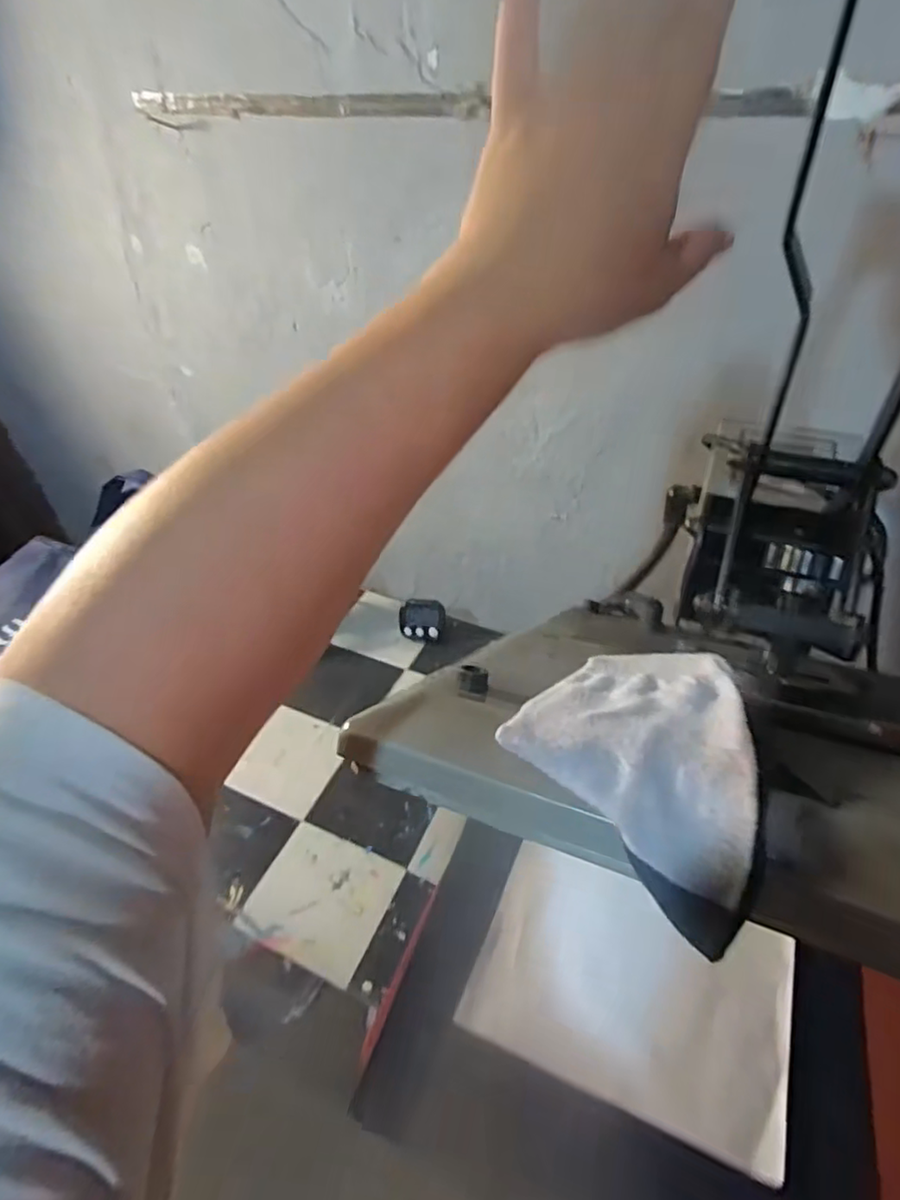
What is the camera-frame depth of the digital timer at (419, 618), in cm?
92.0
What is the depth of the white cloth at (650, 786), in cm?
28.8
